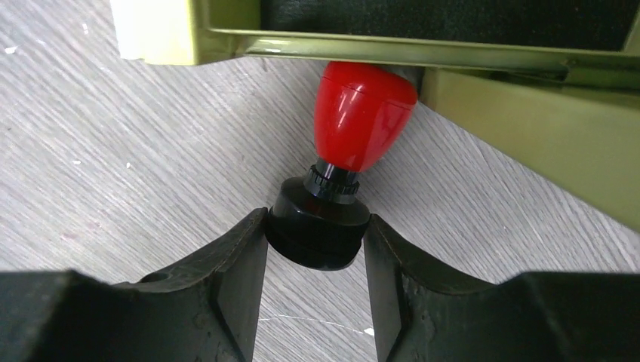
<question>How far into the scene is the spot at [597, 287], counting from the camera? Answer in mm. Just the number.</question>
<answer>34</answer>
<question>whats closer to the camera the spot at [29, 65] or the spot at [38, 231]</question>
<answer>spot at [29, 65]</answer>
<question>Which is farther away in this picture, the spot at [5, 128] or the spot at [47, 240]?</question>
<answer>spot at [47, 240]</answer>
